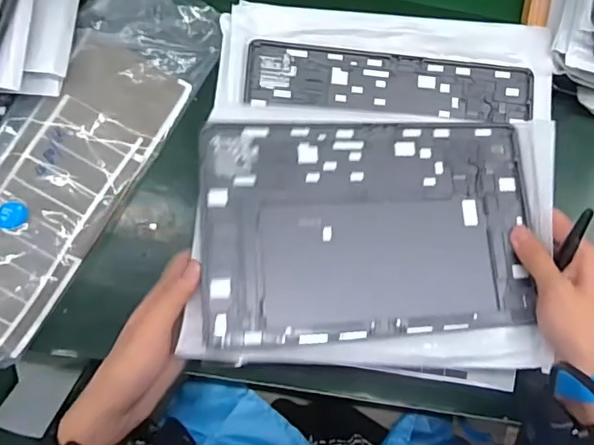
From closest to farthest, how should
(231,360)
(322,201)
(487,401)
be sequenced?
(231,360), (322,201), (487,401)

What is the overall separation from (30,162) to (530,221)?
434mm

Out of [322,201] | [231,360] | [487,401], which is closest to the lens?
[231,360]

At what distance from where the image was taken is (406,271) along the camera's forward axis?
392mm

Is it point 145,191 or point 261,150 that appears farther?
point 145,191

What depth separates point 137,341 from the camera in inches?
14.62

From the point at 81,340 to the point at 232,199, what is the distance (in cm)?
22.5

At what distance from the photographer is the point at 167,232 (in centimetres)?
50.1

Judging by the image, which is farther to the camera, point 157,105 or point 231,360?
point 157,105

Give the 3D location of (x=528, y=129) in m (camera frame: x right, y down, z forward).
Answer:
(0.195, -0.078, 0.422)

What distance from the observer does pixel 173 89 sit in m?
0.513

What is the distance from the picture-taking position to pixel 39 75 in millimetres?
494

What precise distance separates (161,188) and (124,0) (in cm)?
17.3

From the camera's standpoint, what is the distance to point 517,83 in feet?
1.510

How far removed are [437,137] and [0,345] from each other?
16.00 inches

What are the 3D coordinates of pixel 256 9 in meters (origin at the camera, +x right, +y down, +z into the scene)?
(-0.034, -0.189, 0.481)

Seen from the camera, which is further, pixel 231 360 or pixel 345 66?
pixel 345 66

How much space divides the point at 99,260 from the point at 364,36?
314 millimetres

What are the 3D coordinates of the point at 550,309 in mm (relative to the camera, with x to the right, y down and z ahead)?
(188, 64, 367)

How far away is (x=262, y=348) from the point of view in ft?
1.211

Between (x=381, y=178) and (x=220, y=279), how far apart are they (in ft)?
0.475

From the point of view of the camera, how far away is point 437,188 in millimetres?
411

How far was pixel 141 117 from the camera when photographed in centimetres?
50.4
